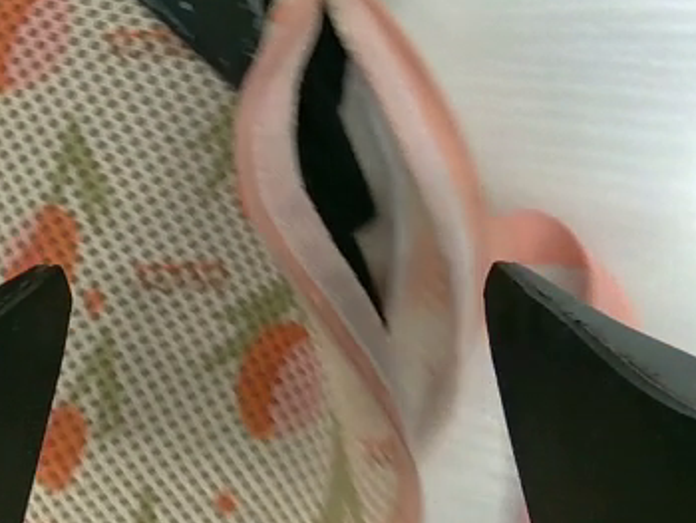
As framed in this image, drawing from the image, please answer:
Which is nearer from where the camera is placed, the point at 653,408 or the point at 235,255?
the point at 653,408

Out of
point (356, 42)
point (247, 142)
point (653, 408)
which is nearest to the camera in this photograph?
point (653, 408)

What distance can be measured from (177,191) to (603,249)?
0.102 meters

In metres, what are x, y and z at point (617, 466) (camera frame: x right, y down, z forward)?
(0.031, 0.024, 0.098)

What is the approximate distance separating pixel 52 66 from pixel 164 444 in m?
0.095

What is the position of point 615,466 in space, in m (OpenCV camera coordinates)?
(0.031, 0.024, 0.098)

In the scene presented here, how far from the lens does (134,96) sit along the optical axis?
17.4cm

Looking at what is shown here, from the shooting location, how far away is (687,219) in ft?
0.607

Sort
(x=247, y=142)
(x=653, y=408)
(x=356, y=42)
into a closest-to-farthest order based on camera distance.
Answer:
(x=653, y=408) → (x=247, y=142) → (x=356, y=42)

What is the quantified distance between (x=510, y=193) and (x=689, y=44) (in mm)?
51

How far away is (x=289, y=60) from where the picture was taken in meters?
0.158

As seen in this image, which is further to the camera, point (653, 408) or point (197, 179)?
point (197, 179)

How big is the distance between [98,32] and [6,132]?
35 millimetres

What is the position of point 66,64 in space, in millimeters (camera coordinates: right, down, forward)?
(-68, -47, 175)

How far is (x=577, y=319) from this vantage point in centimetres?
11.6

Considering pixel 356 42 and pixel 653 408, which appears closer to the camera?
pixel 653 408

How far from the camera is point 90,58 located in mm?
174

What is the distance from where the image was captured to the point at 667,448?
8.5 centimetres

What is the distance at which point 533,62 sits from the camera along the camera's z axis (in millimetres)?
185

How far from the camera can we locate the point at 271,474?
0.187 metres

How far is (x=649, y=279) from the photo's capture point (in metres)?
0.191

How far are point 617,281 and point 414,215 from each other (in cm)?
5.1

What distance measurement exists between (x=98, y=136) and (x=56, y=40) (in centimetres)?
2.5
